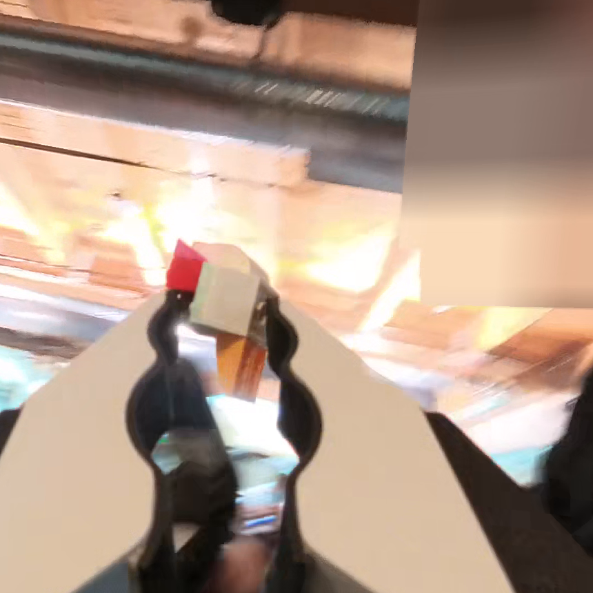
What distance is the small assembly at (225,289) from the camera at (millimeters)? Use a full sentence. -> From the lens, the small assembly at (225,289) is about 142 mm away.
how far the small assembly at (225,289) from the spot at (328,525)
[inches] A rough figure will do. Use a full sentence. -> In the real scene, the small assembly at (225,289) and the spot at (328,525) are separated by 3 in, point to point.
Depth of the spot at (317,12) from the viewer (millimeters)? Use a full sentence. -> The depth of the spot at (317,12) is 2515 mm.
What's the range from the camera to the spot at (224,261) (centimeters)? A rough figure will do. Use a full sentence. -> The distance between the lens and the spot at (224,261) is 15 cm.
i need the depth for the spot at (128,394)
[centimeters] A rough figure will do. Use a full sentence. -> Measured from the camera, the spot at (128,394) is 9 cm away.
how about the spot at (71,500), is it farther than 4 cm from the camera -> Yes.
